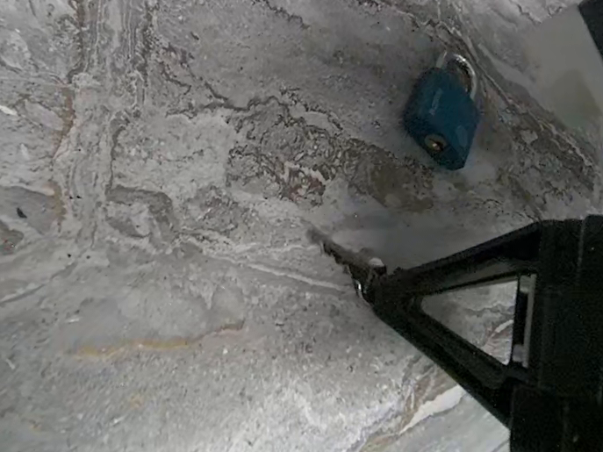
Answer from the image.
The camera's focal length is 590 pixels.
<question>Which one's further back, the blue padlock at pixel 443,118 or the point at 41,334? Format: JSON</question>
<answer>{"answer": "blue padlock at pixel 443,118"}</answer>
<question>Which one's further back, the point at 562,44 or the point at 348,31? Format: JSON</question>
<answer>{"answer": "point at 348,31"}</answer>
<question>Which one's further back, the point at 239,115 or the point at 17,272? Format: JSON</question>
<answer>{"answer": "point at 239,115"}</answer>
